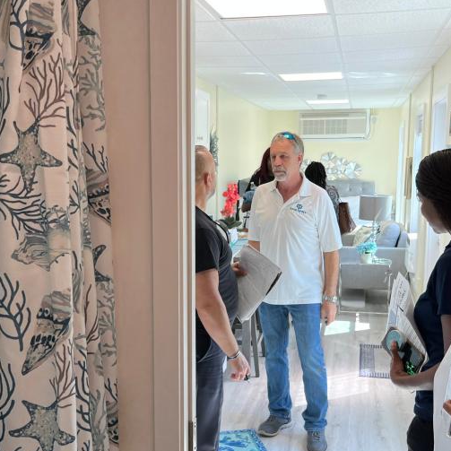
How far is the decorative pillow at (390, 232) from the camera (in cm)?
711.3
